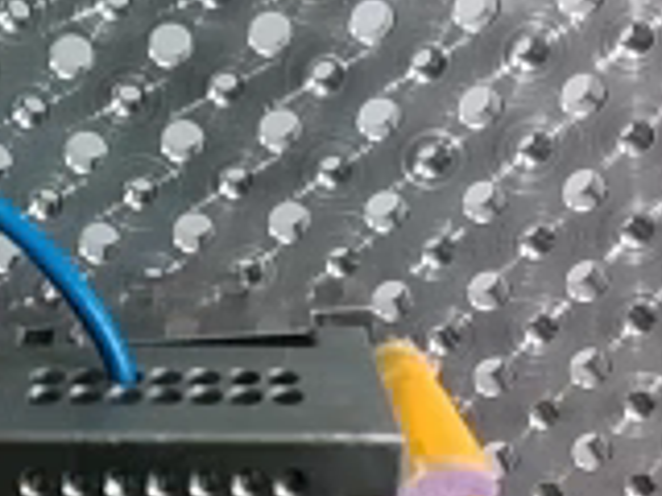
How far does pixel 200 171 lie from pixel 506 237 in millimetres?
64

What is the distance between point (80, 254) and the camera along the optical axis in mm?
256

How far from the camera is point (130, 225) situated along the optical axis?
25.4cm

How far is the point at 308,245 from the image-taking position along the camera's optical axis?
0.260 meters

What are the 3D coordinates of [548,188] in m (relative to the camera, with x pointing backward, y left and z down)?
(-0.261, -0.043, -0.012)

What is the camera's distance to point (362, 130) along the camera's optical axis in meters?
0.253

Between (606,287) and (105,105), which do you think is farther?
(606,287)

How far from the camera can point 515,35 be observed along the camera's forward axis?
0.249m

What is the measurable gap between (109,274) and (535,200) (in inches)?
3.49

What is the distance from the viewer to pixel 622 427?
0.282 meters

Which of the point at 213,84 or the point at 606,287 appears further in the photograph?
the point at 606,287

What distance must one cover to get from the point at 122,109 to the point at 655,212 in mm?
110

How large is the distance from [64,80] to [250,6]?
40 mm

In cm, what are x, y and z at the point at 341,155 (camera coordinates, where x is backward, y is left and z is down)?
(-25.4, -0.2, -1.9)

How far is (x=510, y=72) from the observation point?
252 mm

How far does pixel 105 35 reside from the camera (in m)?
0.241

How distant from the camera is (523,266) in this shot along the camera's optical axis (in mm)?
266

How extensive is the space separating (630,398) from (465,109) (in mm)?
75

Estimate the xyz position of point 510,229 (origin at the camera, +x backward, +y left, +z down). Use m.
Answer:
(-0.263, -0.036, -0.004)

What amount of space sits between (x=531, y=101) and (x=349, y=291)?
53 mm
